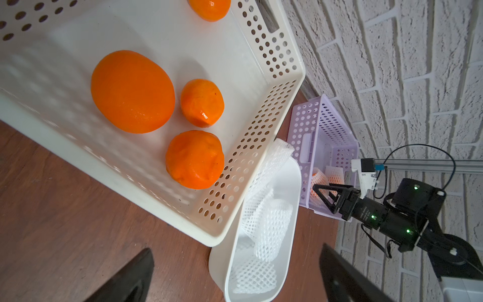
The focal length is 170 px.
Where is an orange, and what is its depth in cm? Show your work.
Pixel: (131, 85)
Edges: (108, 119), (157, 64)
Size in the image = √((157 − 108)² + (119 − 64)²) = 74 px
Real size ≈ 7.2 cm
Distance from the camera = focal length × real size ÷ size in the image = 170 × 7.2 ÷ 74 = 16.5 cm
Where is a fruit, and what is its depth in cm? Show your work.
Pixel: (202, 99)
Edges: (181, 108), (222, 97)
Size in the image = √((222 − 181)² + (108 − 97)²) = 42 px
Real size ≈ 5.8 cm
Distance from the camera = focal length × real size ÷ size in the image = 170 × 5.8 ÷ 42 = 23.5 cm
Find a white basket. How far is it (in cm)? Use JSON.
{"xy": [51, 55], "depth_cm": 16.4}
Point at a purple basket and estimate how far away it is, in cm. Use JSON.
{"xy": [314, 126], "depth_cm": 38.4}
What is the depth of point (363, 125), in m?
0.574
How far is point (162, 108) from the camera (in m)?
0.182
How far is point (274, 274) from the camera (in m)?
0.312
